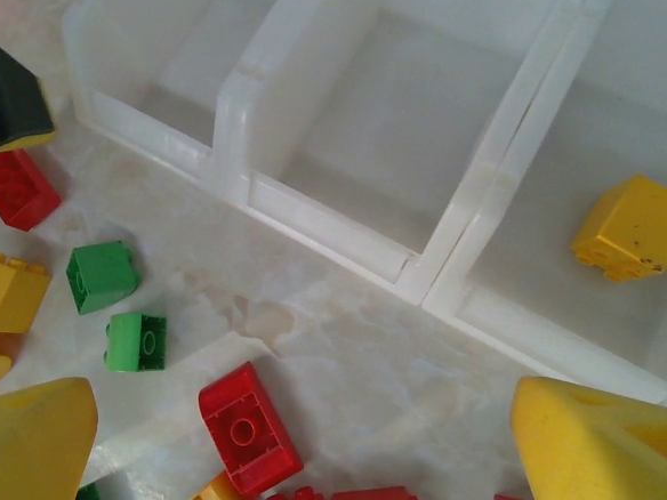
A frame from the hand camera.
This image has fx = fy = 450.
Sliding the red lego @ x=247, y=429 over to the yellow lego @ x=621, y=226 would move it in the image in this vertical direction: up.
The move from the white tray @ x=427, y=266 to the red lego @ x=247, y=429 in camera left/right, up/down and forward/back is 87 millimeters left, 87 millimeters down and 25 millimeters forward.
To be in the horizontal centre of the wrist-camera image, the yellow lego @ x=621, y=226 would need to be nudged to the left.
